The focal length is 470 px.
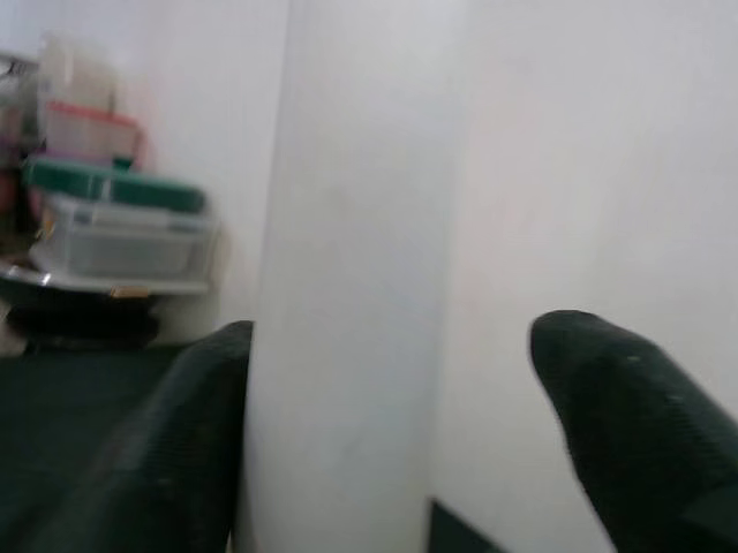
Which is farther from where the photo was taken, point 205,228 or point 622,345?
point 205,228

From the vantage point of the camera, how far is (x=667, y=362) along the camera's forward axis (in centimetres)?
7.1

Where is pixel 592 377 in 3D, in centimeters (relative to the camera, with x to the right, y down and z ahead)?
(3.5, 1.6, 7.6)

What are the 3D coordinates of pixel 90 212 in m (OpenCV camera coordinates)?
(-0.512, -0.116, 0.841)

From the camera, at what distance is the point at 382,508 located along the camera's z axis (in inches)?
2.72

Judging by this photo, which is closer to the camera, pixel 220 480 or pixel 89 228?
pixel 220 480

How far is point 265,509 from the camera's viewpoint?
2.72 inches

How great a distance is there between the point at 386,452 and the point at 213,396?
27mm

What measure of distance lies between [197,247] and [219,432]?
97.8 centimetres

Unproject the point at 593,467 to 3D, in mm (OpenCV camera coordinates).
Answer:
(35, 30, 76)

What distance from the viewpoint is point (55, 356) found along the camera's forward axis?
2.518ft

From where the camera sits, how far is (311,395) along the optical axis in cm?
7.1

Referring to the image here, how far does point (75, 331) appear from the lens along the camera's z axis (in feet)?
2.899

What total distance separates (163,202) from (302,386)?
38.00 inches

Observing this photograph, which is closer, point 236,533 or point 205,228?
point 236,533

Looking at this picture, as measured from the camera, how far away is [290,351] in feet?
0.242

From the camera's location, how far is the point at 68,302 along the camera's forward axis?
851mm

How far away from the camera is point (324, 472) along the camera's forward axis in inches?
2.70

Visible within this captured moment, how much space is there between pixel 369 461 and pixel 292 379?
0.055 ft

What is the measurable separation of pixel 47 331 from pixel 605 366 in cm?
102.5
